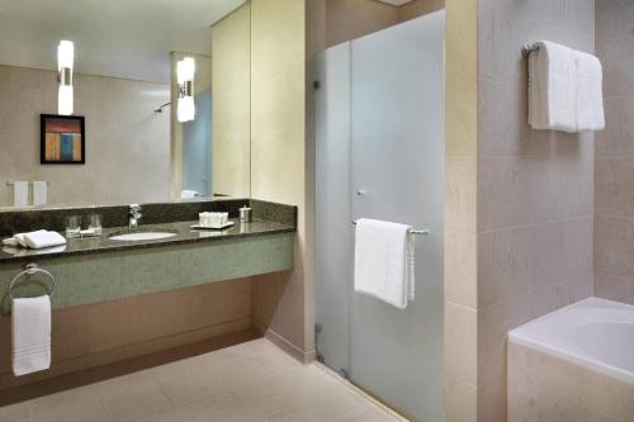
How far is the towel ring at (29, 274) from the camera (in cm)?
192.4
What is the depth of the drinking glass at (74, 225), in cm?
240.8
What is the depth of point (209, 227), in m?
2.693
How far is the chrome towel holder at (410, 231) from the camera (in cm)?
202.1
